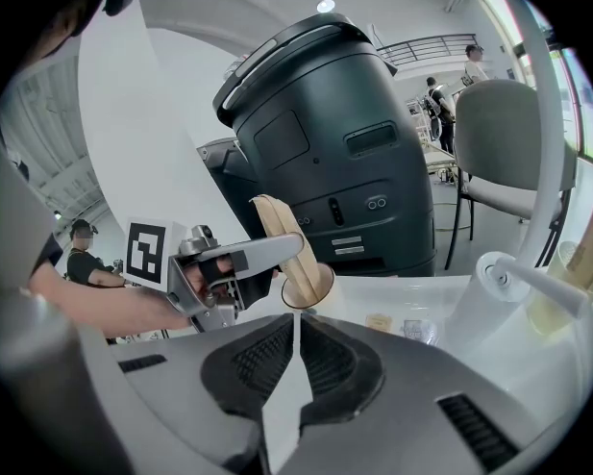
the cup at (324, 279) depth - 0.182 m.
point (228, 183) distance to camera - 0.657 m.
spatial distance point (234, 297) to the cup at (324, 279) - 0.118 m.
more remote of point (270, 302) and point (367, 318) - Point (270, 302).
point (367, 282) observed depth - 0.225 m.
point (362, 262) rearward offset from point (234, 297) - 0.303 m.
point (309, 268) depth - 0.176 m.
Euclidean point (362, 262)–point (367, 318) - 0.310 m.
